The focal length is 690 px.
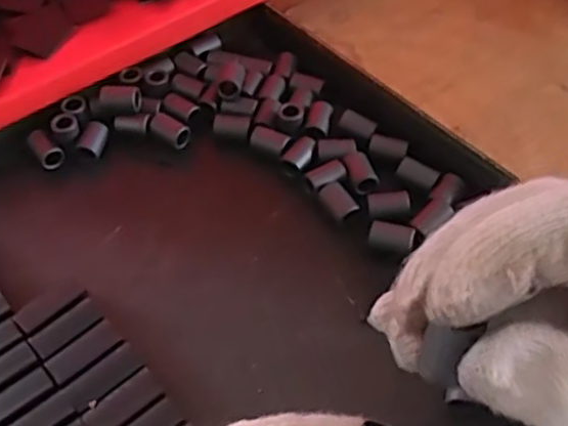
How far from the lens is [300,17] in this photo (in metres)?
0.447

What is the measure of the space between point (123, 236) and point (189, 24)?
0.447ft

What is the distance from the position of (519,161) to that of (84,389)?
9.82 inches

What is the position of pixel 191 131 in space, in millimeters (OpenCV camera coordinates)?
(-51, -45, 378)

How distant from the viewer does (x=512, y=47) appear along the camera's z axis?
43.3 centimetres

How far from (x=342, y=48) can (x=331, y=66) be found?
4.3 cm

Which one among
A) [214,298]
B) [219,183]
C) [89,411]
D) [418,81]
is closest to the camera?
[89,411]

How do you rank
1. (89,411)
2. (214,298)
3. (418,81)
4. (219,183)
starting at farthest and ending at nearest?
(418,81), (219,183), (214,298), (89,411)

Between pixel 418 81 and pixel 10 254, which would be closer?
pixel 10 254

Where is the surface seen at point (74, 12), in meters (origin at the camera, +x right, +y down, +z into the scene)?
(-0.125, -0.119, 0.405)

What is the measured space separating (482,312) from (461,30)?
0.316 meters

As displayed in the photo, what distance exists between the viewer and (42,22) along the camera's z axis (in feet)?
1.307

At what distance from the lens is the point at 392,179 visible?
355 millimetres

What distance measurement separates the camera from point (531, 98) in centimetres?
40.6

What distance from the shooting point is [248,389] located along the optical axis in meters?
0.294

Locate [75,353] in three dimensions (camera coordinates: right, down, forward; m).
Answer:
(-0.089, 0.060, 0.290)

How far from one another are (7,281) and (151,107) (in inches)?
5.06

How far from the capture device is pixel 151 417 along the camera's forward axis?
0.275 metres

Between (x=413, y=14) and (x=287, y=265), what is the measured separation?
21.2 centimetres

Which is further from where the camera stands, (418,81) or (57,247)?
(418,81)

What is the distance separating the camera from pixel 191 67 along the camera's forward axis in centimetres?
40.4

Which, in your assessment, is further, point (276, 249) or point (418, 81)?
point (418, 81)

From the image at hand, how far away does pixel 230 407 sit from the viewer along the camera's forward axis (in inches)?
11.34
